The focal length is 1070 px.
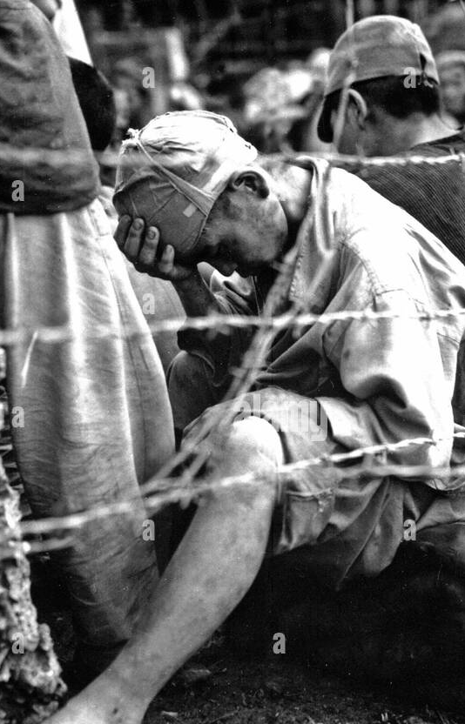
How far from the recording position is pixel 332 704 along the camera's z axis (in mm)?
2085

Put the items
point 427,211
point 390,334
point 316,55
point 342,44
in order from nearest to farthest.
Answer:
point 390,334, point 427,211, point 342,44, point 316,55

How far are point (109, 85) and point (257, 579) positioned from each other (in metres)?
1.37

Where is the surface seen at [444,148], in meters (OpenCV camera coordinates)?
(0.59, -0.59, 3.03)

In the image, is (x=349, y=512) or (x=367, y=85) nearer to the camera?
(x=349, y=512)

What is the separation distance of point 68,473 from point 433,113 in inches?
77.8

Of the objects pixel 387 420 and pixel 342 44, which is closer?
pixel 387 420

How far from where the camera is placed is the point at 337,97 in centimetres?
352

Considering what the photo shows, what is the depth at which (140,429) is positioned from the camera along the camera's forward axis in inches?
84.3

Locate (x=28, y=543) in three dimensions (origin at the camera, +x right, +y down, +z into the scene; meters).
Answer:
(-0.34, 0.30, 1.76)

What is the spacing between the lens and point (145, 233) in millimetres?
2026

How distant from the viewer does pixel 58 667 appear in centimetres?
190

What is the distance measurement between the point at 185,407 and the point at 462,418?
61cm

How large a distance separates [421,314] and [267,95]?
3.35 meters

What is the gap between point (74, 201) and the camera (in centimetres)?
198

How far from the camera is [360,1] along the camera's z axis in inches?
244

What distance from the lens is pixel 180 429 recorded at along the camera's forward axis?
2.37 meters

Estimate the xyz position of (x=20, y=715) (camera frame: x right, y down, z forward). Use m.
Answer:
(-0.37, 0.62, 1.85)

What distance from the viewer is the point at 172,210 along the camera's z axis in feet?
6.60

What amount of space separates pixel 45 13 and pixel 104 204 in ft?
1.85

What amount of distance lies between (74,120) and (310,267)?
514mm

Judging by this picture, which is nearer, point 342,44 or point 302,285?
point 302,285

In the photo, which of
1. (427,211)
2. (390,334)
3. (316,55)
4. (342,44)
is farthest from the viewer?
(316,55)
